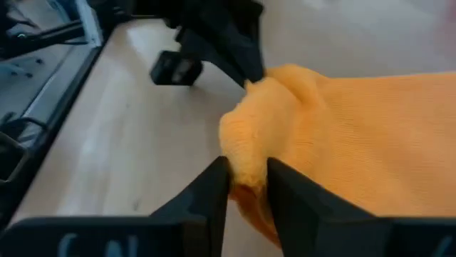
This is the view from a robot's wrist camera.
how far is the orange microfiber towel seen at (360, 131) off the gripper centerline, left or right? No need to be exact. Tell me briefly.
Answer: For the orange microfiber towel seen at (360, 131): 84 millimeters right.
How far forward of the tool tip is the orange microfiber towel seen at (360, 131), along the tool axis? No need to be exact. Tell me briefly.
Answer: 59 millimeters in the pointing direction.
